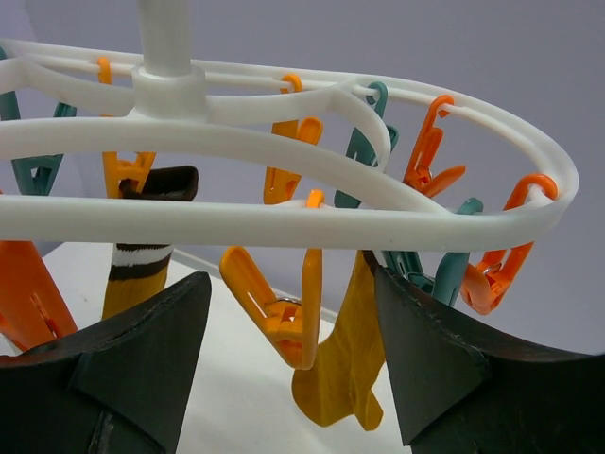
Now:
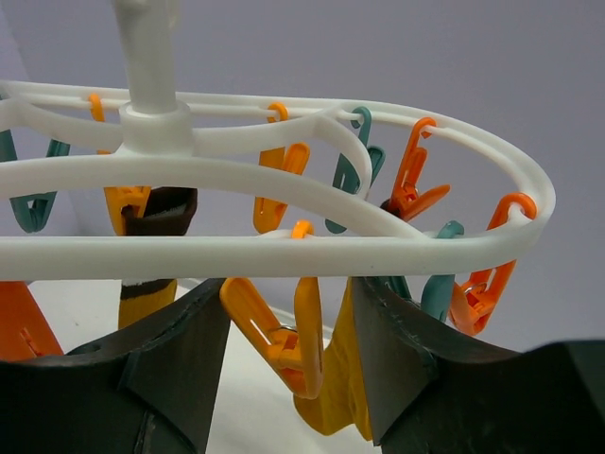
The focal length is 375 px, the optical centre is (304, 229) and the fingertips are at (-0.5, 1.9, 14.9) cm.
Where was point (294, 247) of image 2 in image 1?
[307, 217]
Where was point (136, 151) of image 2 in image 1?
[148, 116]
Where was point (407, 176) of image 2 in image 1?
[421, 158]
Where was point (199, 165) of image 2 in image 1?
[211, 132]
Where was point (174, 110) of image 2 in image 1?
[188, 74]
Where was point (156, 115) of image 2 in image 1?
[169, 78]
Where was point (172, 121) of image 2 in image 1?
[186, 85]
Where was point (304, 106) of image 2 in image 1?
[319, 79]
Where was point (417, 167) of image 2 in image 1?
[432, 149]
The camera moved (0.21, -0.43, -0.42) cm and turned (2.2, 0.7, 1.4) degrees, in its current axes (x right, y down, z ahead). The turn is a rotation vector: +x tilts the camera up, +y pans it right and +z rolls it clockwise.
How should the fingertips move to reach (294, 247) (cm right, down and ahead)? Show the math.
In image 1: (307, 217)
Lens distortion: small
With the camera's turn undone = (307, 217) rotated by (-2.2, -0.7, -1.4) degrees = (302, 231)
Shift in y = 231 − 247 = -16 px
Pixels from centre = 231 − 229 = 2 px
Depth = (focal length × move down − pixels from centre × move ahead) / shift = (375 × (-0.43) − 2 × (-0.42)) / (-16) = (-161.25 − (-0.84)) / (-16) = -160.41 / (-16) = 10.0 cm
Right of the camera = (x − centre x) × depth / focal length = (294 − 304) × 10.0 / 375 = -0.3 cm
Down from the camera = (y − centre y) × depth / focal length = (247 − 229) × 10.0 / 375 = 0.5 cm
From the fingertips = (right, down, depth) − fingertips = (-0.3, 0.5, 10.0) − (-0.5, 1.9, 14.9) = (0.2, -1.4, -4.9) cm
Is that point where the fingertips would close? no
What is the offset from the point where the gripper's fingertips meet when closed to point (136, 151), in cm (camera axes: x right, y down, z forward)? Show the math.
In image 1: (148, 116)
Lens distortion: small, but the parallax is too slight for a reliable depth
Depth ≈ 13.2 cm
Right of the camera = (x − centre x) × depth / focal length = (136 − 304) × 13.2 / 375 = -5.9 cm
Down from the camera = (y − centre y) × depth / focal length = (151 − 229) × 13.2 / 375 = -2.7 cm
From the fingertips = (right, down, depth) − fingertips = (-5.9, -2.7, 13.2) − (-0.5, 1.9, 14.9) = (-5.4, -4.6, -1.7) cm
Is that point where the fingertips would close? no
